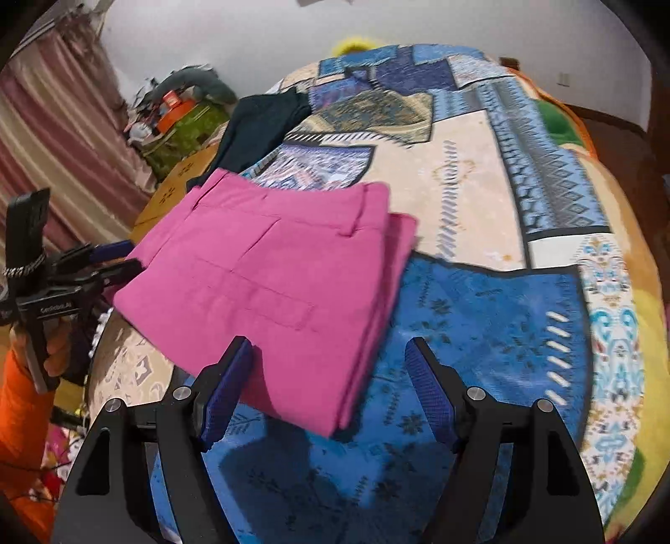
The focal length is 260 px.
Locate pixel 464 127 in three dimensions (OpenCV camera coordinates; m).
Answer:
(0.195, -0.215, 0.286)

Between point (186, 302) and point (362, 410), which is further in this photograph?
point (186, 302)

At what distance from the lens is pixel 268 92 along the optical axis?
2.230 feet

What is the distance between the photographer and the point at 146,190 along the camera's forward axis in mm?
1462

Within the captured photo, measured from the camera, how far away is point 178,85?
3.657ft

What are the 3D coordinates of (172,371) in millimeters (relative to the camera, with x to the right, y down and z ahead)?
(-96, 58, 132)

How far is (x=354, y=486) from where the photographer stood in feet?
0.31

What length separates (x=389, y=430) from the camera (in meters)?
0.11

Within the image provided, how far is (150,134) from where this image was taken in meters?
1.27

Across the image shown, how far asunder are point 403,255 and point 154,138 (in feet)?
6.18

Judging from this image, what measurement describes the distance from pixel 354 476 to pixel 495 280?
14.8 cm

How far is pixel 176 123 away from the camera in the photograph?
3.876 ft

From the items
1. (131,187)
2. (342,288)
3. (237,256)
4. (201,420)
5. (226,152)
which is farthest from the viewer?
(131,187)

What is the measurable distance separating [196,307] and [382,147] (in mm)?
296

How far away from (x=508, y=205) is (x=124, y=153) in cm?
219.4

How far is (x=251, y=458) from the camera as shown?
0.11 metres

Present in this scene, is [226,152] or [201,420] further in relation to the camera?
[226,152]
